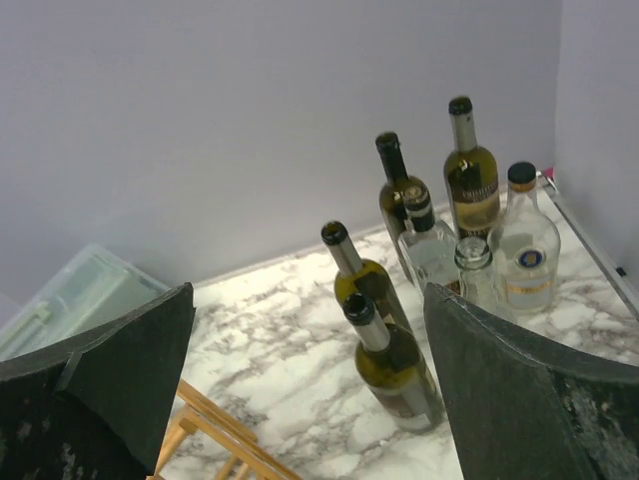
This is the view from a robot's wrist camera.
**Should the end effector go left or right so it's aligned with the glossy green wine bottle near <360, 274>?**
Right!

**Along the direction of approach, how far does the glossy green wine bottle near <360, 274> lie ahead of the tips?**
Roughly 0.195 metres ahead of the tips.

